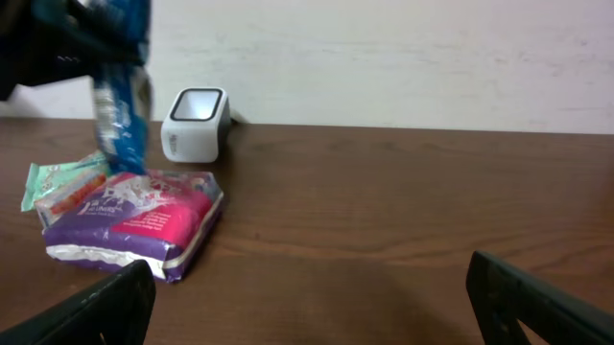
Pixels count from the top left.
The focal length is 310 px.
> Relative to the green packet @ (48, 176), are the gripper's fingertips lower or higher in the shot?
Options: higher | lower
lower
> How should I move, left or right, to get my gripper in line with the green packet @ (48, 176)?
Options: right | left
left
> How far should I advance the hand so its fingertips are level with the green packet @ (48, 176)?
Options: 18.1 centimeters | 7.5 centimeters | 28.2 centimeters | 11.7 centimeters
28.2 centimeters
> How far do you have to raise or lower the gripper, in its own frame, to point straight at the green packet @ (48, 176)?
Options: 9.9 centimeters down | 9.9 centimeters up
9.9 centimeters down
